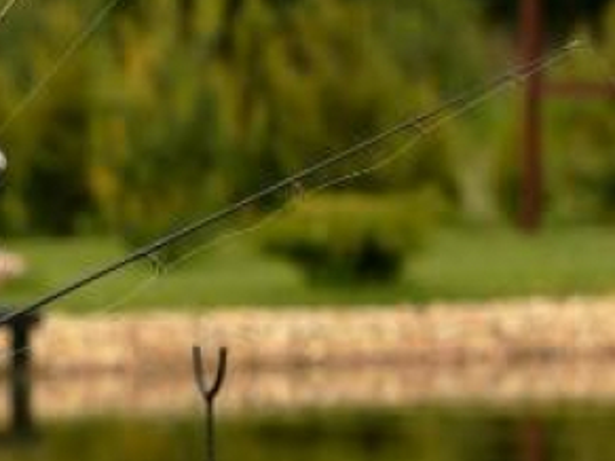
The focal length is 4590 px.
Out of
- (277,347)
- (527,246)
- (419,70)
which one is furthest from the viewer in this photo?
(419,70)

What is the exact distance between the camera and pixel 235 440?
1686 cm

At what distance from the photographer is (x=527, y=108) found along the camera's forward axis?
28727 millimetres

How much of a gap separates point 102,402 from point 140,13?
1296cm

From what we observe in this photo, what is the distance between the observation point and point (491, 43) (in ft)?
118

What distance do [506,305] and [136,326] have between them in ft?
6.24

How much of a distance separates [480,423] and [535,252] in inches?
318

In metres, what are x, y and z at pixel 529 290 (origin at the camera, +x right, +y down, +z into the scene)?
(1.07, 0.29, 22.23)

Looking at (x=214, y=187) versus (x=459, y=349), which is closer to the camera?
(x=459, y=349)

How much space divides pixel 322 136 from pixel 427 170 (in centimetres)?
72

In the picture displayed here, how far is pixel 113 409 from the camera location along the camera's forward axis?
60.9 ft

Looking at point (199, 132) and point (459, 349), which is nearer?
point (459, 349)

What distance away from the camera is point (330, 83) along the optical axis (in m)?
29.9

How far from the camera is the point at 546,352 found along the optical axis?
843 inches

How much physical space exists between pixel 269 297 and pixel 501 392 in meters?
2.97

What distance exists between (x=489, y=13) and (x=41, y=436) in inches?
1269

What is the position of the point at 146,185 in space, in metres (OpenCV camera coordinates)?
(-0.95, -0.27, 27.04)

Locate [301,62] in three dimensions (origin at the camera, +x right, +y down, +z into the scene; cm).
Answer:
(-4, -115, 3135)

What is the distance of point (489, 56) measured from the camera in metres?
34.2

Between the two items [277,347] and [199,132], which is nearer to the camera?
[277,347]

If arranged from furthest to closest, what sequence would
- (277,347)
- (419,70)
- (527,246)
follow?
1. (419,70)
2. (527,246)
3. (277,347)

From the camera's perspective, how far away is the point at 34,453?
16451mm

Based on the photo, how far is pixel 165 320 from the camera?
20738 millimetres
